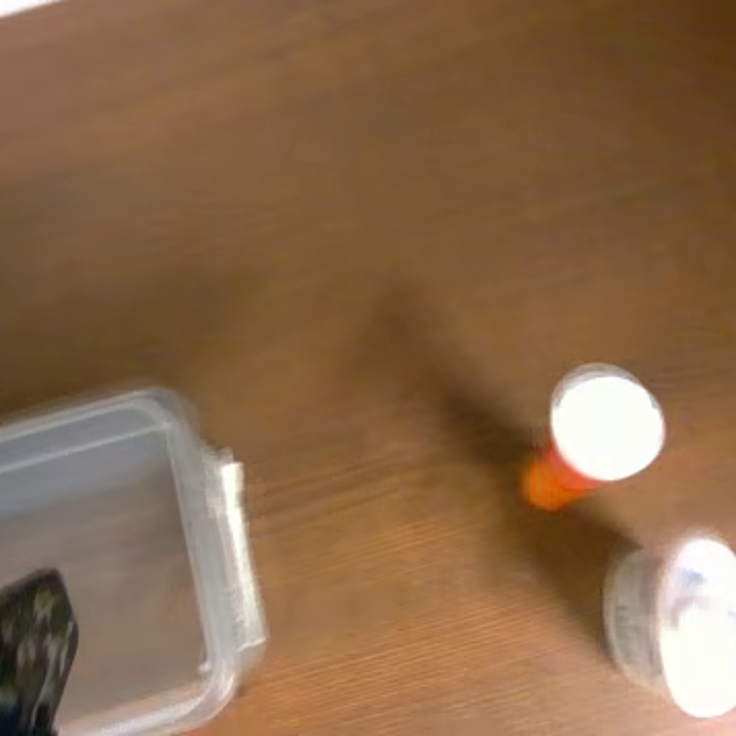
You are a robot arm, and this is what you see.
fingers to the container at column 89, row 491 forward along the gripper's pointing direction	236 mm
lateral gap from the fingertips to the container at column 89, row 491	171 mm left
